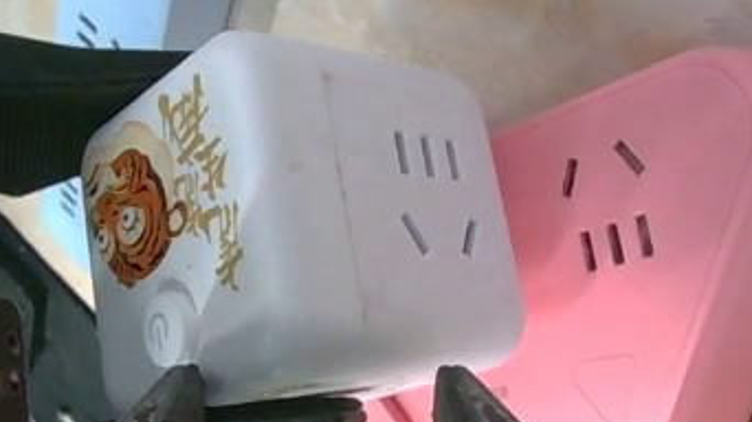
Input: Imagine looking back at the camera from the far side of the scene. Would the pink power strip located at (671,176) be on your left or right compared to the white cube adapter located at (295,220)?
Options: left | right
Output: left
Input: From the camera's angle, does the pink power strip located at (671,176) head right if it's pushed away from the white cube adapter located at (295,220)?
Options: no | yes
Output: yes
